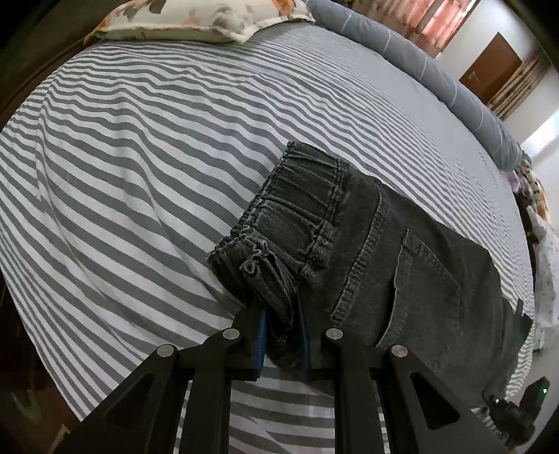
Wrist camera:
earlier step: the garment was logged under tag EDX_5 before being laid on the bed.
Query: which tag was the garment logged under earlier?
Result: EDX_5
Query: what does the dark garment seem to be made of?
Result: it looks like black or very dark denim.
Query: Can you tell how far the point at column 272, row 410 is from the camera (mm)?
Result: Approx. 107 millimetres.
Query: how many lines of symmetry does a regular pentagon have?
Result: a regular pentagon has five lines of symmetry.
Query: Who's closer to the camera, the grey-and-white striped bedsheet @ column 139, row 167 or the point at column 142, row 337?
Result: The point at column 142, row 337.
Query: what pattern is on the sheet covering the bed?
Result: thin grey and white stripes
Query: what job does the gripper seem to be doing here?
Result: folding a dark pair of pants on the bed
Query: Please report the distance between the lens and the point at column 317, row 285. [mm]
Result: Approx. 124 millimetres.
Query: please estimate depth for the point at column 220, row 212
[mm]
Result: Approx. 152 millimetres.
